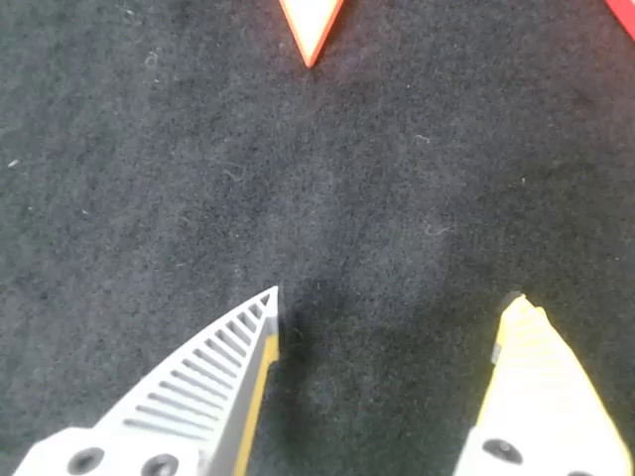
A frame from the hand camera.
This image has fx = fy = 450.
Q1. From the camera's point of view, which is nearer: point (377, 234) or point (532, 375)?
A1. point (532, 375)

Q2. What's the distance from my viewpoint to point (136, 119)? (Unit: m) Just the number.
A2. 0.143

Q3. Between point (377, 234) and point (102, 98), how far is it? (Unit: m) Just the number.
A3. 0.097

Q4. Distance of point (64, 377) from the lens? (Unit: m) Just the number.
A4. 0.134

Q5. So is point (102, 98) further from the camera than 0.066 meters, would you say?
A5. Yes

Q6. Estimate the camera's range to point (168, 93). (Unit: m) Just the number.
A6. 0.144

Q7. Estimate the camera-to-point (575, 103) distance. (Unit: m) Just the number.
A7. 0.145

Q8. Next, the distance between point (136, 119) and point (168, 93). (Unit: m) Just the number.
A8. 0.013

